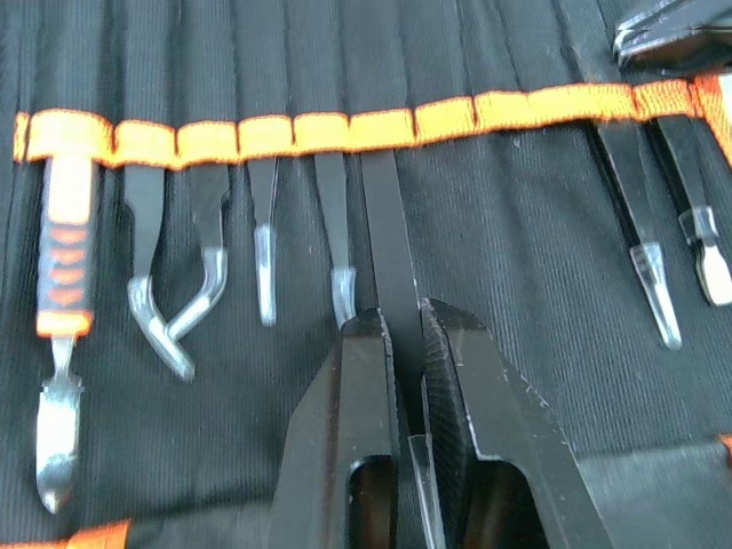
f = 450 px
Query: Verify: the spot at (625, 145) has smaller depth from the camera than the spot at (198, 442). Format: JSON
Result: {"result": false}
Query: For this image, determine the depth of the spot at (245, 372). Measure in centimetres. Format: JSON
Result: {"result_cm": 10.5}
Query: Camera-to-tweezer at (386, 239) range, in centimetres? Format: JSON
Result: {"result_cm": 11.2}
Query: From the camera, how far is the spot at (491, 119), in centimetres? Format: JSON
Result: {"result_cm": 12.0}
